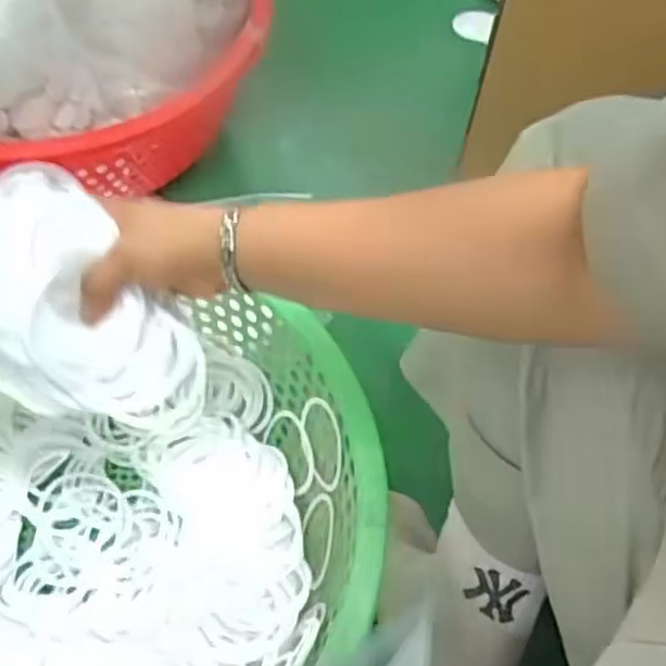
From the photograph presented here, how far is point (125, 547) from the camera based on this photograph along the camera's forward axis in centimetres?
58.1

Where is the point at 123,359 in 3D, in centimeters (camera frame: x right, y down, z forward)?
(-12.5, 1.6, 44.7)

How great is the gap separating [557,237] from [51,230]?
271 mm

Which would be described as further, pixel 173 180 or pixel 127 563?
pixel 173 180

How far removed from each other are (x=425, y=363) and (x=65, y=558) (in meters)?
0.310

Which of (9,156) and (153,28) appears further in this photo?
(153,28)

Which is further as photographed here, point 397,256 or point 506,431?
point 506,431

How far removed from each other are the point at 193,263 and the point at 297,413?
20.9cm

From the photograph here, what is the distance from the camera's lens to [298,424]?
604 mm

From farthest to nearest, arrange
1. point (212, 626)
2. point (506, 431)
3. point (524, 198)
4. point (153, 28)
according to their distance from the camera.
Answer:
point (153, 28), point (212, 626), point (506, 431), point (524, 198)

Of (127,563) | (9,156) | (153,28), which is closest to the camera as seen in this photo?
(127,563)

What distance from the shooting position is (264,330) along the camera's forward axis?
603 millimetres

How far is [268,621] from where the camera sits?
1.684 ft

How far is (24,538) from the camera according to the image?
58.6 centimetres

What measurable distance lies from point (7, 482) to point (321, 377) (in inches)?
10.48

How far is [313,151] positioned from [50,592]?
0.759 metres

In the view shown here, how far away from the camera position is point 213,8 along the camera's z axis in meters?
0.732

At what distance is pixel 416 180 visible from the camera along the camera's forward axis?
1184 mm

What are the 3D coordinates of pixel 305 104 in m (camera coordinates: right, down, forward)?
(-0.039, -0.327, 1.080)

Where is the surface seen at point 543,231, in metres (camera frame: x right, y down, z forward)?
(0.096, -0.046, 0.352)

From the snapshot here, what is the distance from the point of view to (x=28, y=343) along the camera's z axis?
412mm

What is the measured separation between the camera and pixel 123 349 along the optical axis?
449 mm

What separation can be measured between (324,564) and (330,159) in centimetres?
72.2
